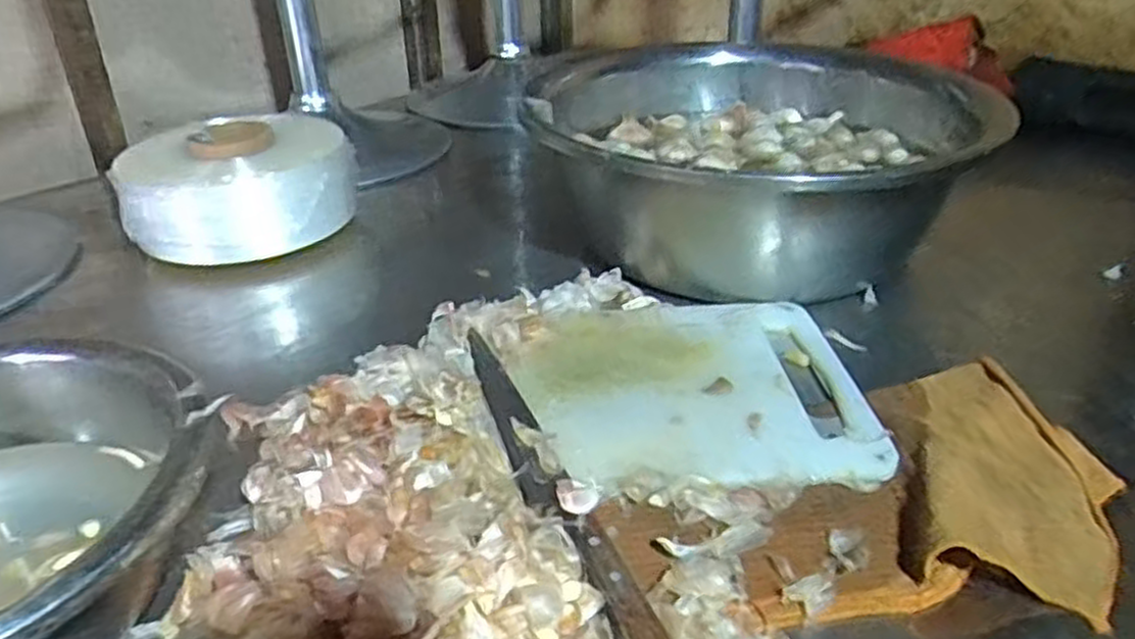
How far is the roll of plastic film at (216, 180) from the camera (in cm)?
89.0
